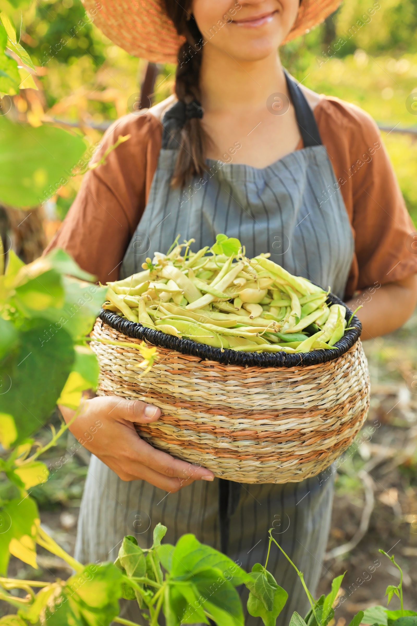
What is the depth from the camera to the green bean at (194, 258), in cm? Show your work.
Edges: (185, 267), (208, 247)
Physical size across the view ≈ 3.9 cm
Apparent size = √((208 - 185)² + (267 - 247)²) = 30 px
Focal length ≈ 500 px
Distance from the camera = focal length · physical size / apparent size = 500 · 3.9 / 30 = 65.0 cm
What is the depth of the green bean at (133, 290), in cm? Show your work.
Edges: (111, 287), (149, 284)
Physical size across the view ≈ 4.4 cm
Apparent size = √((149 - 111)² + (287 - 284)²) = 38 px
Distance from the camera = focal length · physical size / apparent size = 500 · 4.4 / 38 = 57.9 cm
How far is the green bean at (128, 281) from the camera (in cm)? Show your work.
Edges: (106, 284), (149, 271)
Physical size across the view ≈ 5.4 cm
Apparent size = √((149 - 106)² + (284 - 271)²) = 45 px
Distance from the camera = focal length · physical size / apparent size = 500 · 5.4 / 45 = 60.0 cm
